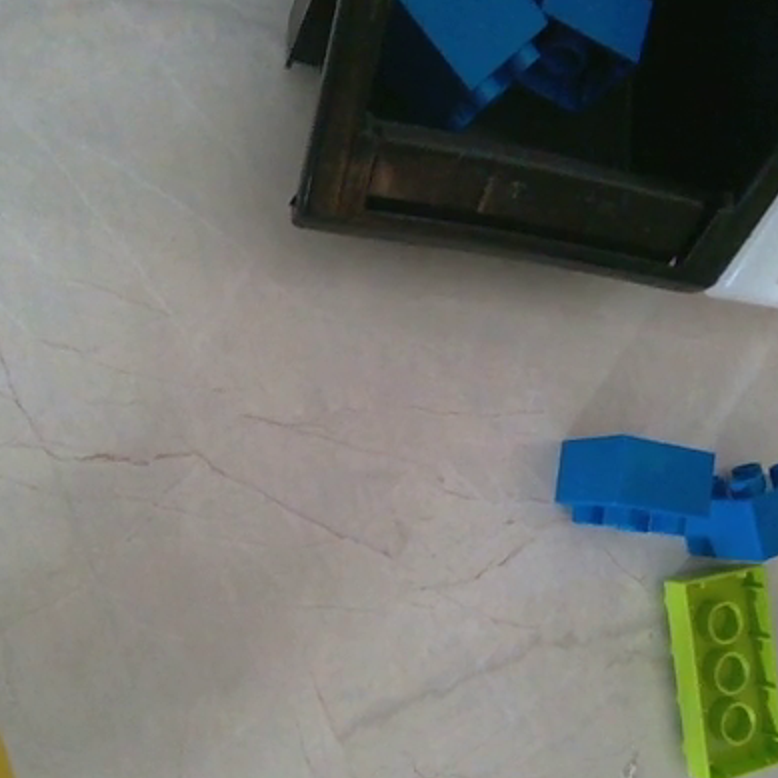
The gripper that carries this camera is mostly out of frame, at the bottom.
* **left or right from the gripper to the blue lego located at <757, 523>:** right
* **wrist frame vert delta from the gripper axis to the black plastic bin located at <645, 187> (centimetres):** up 5.0
* **left or right from the gripper to the black plastic bin located at <645, 187>:** right
